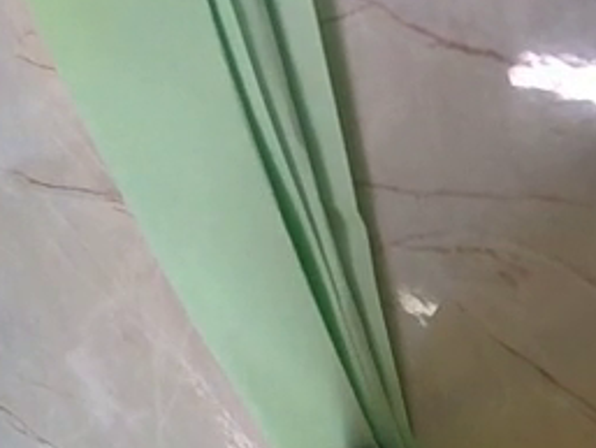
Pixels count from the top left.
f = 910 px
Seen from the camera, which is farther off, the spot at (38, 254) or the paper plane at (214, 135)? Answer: The spot at (38, 254).
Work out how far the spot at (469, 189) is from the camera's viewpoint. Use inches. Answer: 2.6 in.
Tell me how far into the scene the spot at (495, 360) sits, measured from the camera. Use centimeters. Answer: 7.4 cm.
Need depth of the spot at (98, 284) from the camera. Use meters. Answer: 0.123 m.
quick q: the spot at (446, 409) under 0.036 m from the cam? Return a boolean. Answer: False
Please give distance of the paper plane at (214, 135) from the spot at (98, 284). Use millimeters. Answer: 46 mm.
